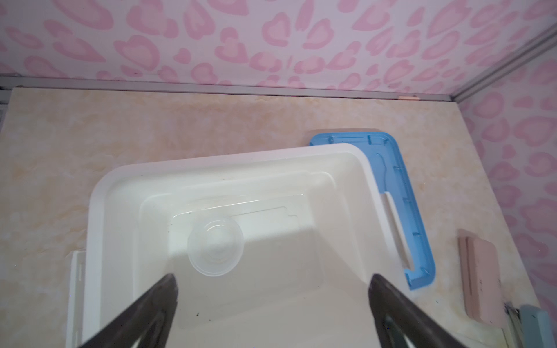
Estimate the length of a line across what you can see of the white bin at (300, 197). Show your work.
Real size ≈ 33.4 cm
Edges: (86, 247), (396, 245)
Size in pixels = √((396 − 86)² + (247 − 245)²) = 310 px
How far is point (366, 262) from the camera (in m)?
0.280
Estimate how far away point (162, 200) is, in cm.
27.5
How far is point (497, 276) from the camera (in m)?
0.429
